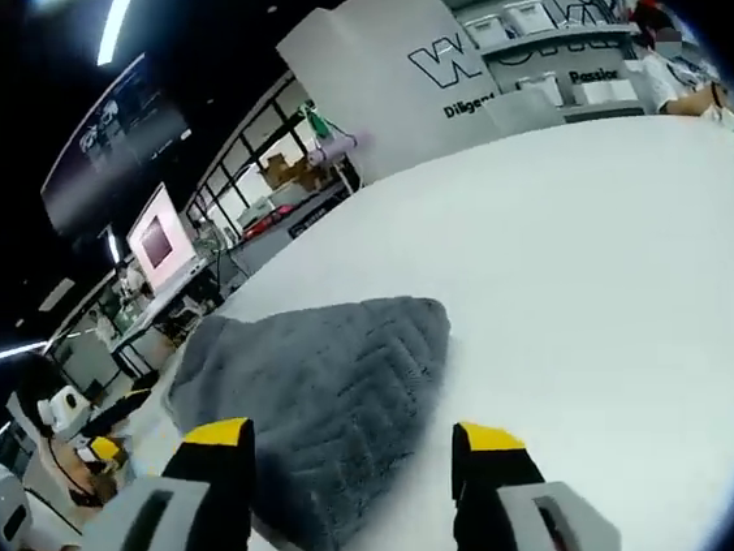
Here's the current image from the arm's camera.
[request] Now find how far the spot at pixel <497, 78> is from the spot at pixel <543, 240>. Measure in centimetres. Return JSON.
[reply] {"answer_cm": 242.8}
[request] Report the point-to-point distance between the spot at pixel <391, 80> and the spot at pixel <312, 459>. Measure in centimetres. Return JSON.
[reply] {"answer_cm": 282.8}
[request] Give an estimate of the distance between the spot at pixel <371, 74> and the spot at pixel <182, 138>. Measure in centimetres. Return JSON.
[reply] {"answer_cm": 235.8}
[request] How far is the spot at pixel <391, 80> from where the picture was taken, in centimetres? Return JSON.
[reply] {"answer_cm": 212.8}
[request] depth of the spot at pixel <312, 459>
Measure in centimetres. Return JSON.
[reply] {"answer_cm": 10.8}
